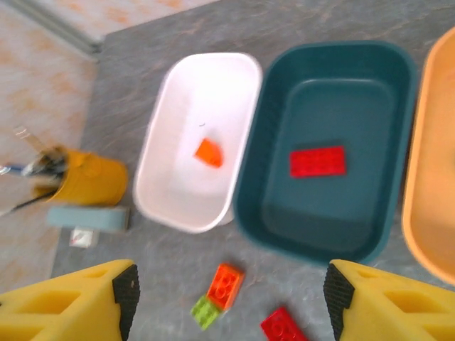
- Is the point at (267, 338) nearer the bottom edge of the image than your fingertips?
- Yes.
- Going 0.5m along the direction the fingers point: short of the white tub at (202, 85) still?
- No.
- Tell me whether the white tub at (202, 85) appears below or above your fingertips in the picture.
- Above.
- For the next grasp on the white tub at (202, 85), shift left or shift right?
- Left.
